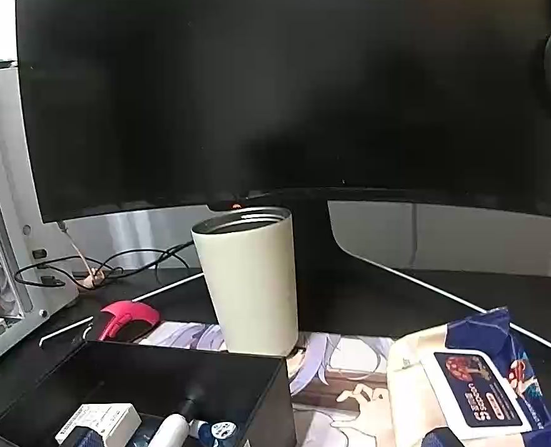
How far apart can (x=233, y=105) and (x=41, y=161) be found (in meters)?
0.288

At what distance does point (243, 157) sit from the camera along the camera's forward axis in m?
0.355

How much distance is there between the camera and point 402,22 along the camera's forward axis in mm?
276

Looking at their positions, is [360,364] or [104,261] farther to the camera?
[104,261]

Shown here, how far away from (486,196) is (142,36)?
35.9 centimetres

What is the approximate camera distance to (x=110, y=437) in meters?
0.205

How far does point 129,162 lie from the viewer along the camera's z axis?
0.400 metres

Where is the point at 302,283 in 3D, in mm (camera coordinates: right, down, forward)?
(36, 77, 495)

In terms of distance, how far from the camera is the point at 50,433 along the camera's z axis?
8.57 inches

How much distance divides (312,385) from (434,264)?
29.5cm

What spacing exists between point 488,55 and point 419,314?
0.887 ft

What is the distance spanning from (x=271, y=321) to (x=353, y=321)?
0.370 feet

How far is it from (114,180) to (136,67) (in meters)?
0.132

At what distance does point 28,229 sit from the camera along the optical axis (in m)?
0.483

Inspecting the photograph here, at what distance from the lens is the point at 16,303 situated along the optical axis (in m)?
0.469

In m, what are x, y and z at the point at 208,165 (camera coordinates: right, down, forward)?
(-0.064, -0.059, 0.369)

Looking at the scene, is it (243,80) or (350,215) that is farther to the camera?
(350,215)

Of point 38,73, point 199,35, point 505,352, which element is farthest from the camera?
point 38,73

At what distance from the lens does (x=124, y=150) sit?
397 millimetres

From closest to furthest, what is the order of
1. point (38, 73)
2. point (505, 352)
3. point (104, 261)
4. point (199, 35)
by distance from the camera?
point (505, 352)
point (199, 35)
point (38, 73)
point (104, 261)

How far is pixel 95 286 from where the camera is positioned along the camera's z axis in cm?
59.5

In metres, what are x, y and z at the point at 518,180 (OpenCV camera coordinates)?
(0.201, -0.049, 0.277)
